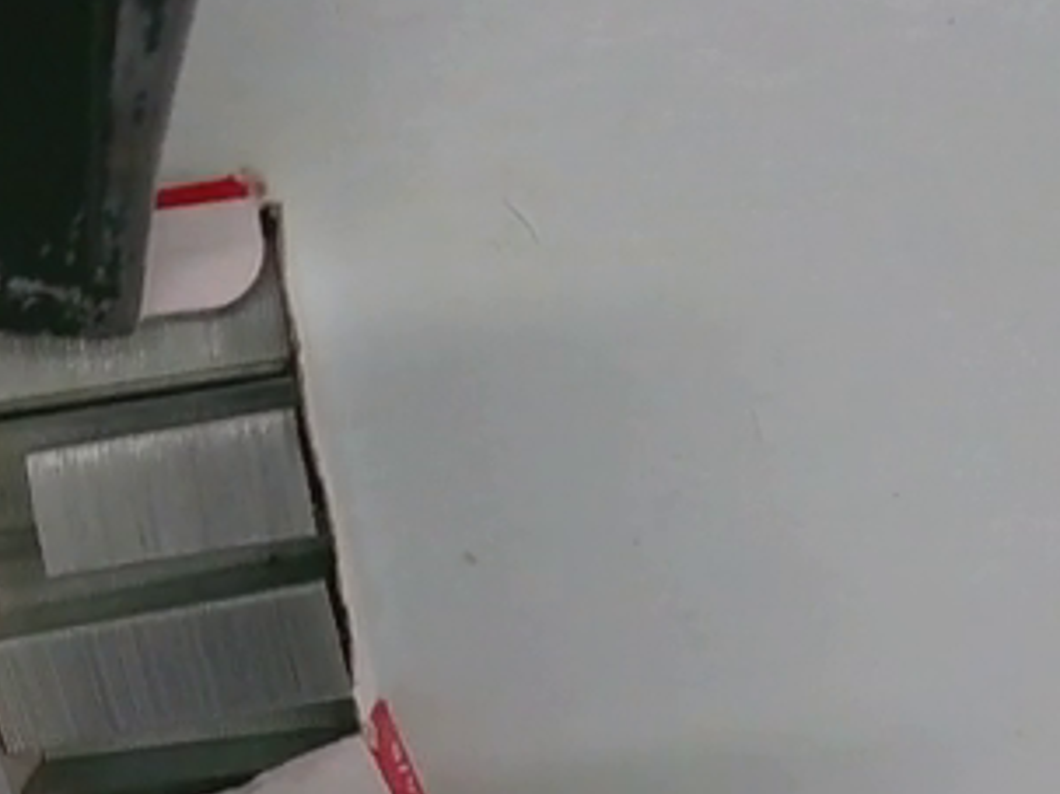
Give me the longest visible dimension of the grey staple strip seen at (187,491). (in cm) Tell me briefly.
Measured end to end, the grey staple strip seen at (187,491) is approximately 2.4 centimeters.
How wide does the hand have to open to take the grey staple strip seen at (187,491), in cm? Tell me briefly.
Width-wise, the grey staple strip seen at (187,491) comes in at 1.1 centimeters.
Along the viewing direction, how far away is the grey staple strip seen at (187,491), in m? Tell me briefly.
The camera is separated from the grey staple strip seen at (187,491) by 0.114 meters.
